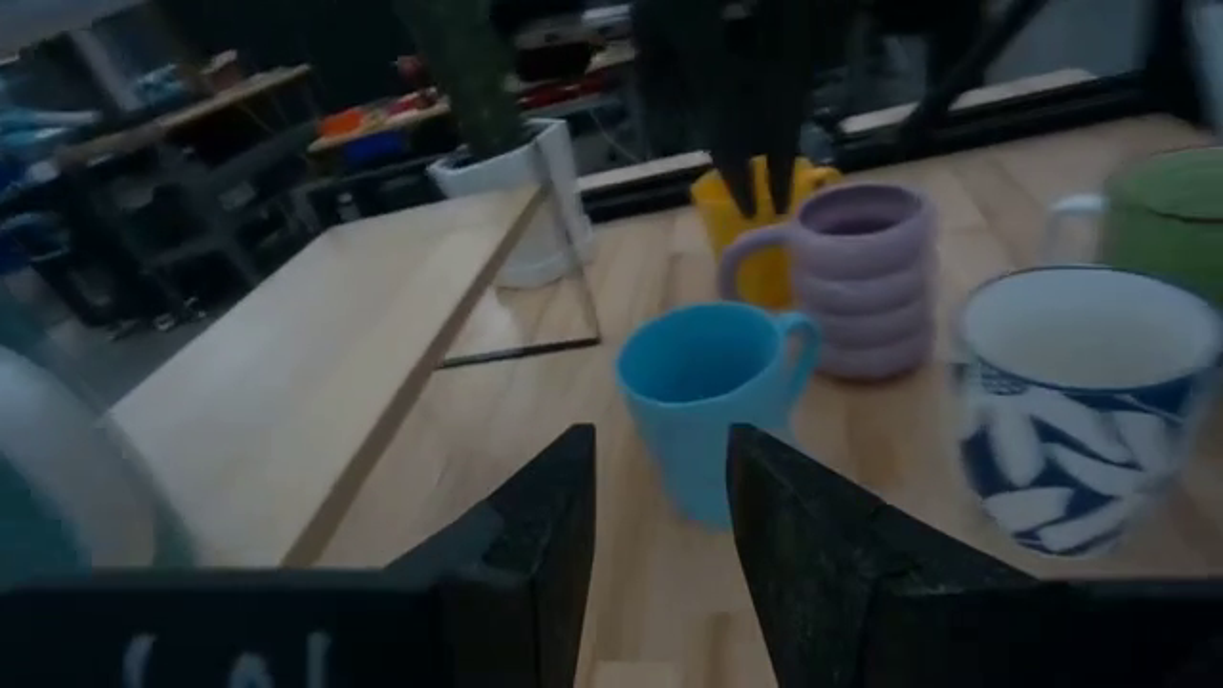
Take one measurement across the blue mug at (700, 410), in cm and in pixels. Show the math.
True size ~ 11.2 cm
Edges: (671, 498), (736, 302)
Size in pixels = sqrt((736 - 671)**2 + (498 - 302)**2) = 206 px
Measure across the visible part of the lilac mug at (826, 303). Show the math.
True size ~ 11.8 cm
Edges: (825, 371), (828, 187)
Size in pixels = sqrt((828 - 825)**2 + (371 - 187)**2) = 184 px
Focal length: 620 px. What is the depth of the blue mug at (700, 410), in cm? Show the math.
Distance = focal length * true size / size in pixels = 620 * 11.2 / 206 = 33.7 cm
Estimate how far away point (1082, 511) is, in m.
0.245
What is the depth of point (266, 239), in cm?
347.9
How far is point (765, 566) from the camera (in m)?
0.088
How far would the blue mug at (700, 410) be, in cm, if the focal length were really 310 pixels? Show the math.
Distance = focal length * true size / size in pixels = 310 * 11.2 / 206 = 16.9 cm
